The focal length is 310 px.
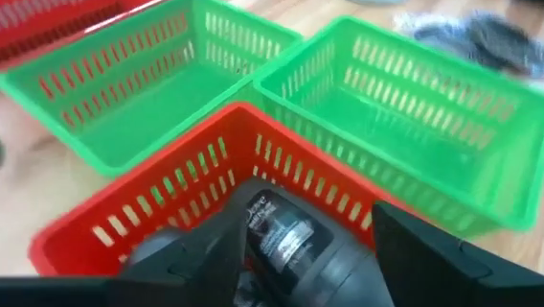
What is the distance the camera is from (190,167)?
159mm

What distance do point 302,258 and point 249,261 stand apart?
33 mm

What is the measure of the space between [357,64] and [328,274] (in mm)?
174

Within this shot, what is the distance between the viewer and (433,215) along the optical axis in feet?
0.471

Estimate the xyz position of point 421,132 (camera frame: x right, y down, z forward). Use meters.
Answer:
(0.116, -0.016, 0.234)

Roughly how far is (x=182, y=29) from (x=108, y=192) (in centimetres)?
17.1

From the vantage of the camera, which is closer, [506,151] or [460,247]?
[460,247]

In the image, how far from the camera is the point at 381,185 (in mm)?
153

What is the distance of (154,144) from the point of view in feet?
0.486

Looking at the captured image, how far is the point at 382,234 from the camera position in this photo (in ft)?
0.306

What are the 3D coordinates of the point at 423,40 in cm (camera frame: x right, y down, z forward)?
(15.5, -11.5, 31.0)

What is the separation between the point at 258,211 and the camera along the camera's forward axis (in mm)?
157

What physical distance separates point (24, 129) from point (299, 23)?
0.264 metres

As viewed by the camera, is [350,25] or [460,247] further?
[350,25]

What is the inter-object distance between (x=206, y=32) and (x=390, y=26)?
0.676 feet

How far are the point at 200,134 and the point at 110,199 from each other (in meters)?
0.049

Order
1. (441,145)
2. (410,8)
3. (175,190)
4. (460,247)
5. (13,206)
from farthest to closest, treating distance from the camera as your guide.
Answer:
1. (410,8)
2. (441,145)
3. (13,206)
4. (175,190)
5. (460,247)

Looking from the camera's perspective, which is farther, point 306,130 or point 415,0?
point 415,0

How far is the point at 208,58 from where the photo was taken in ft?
0.899

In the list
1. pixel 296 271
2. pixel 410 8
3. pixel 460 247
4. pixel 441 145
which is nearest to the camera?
pixel 460 247

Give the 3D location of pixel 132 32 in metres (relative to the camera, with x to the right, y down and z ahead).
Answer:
(-0.100, -0.087, 0.226)

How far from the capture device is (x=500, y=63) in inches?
11.32

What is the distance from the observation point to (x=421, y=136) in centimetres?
23.2
